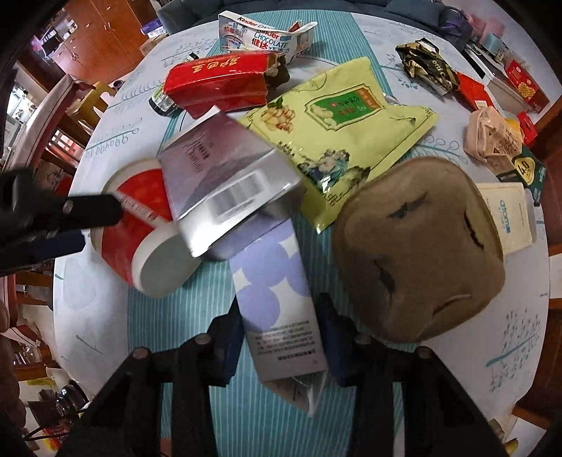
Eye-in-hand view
depth to the spot at pixel x=358, y=108 = 5 in
camera depth of the spot at pixel x=130, y=248 = 4 in
the spot at pixel x=286, y=414 distance to camera = 4 in
distance from the spot at pixel x=411, y=143 to the spot at pixel x=286, y=414 = 8 in
the spot at pixel x=411, y=143 z-depth = 5 in
the spot at pixel x=204, y=264 depth from viewpoint = 6 in
estimated depth of the spot at pixel x=425, y=89 = 6 in
